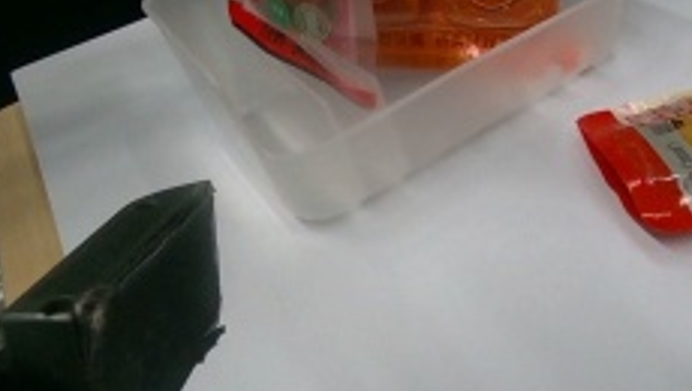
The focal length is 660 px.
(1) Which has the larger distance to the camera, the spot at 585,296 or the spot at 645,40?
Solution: The spot at 645,40.
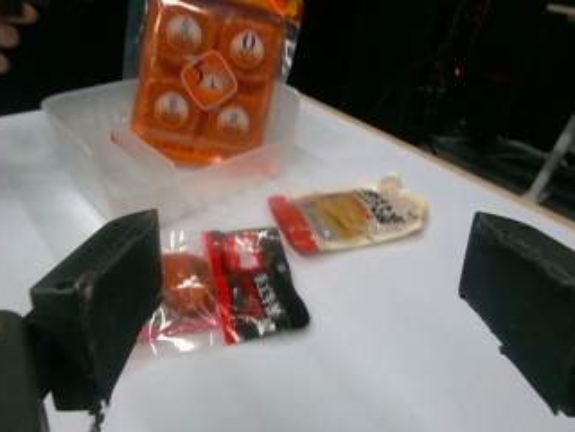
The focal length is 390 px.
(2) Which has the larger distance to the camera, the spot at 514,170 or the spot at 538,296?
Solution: The spot at 514,170.
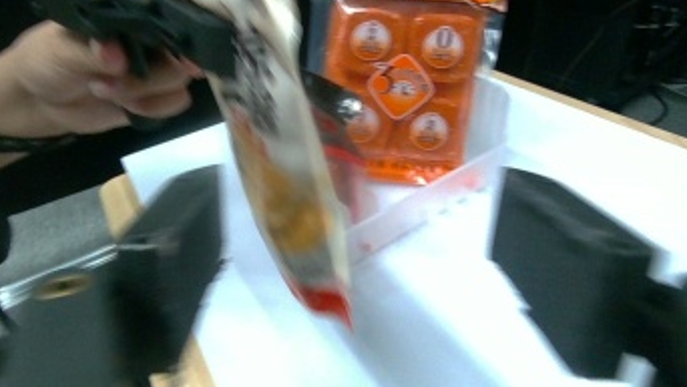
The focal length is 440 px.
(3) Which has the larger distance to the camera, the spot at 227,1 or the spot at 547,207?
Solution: The spot at 227,1.
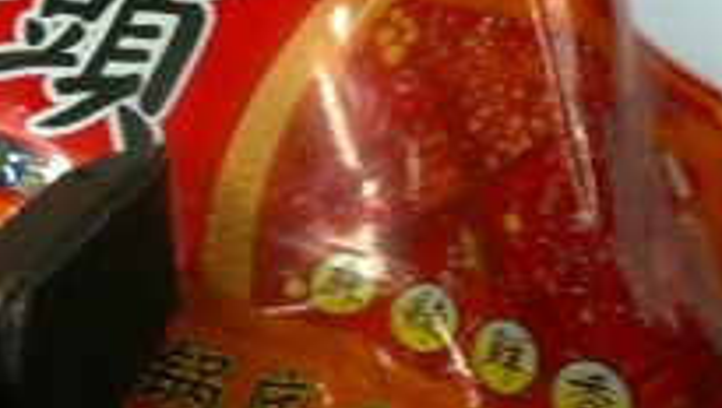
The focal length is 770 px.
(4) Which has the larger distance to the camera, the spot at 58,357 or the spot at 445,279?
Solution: The spot at 445,279.
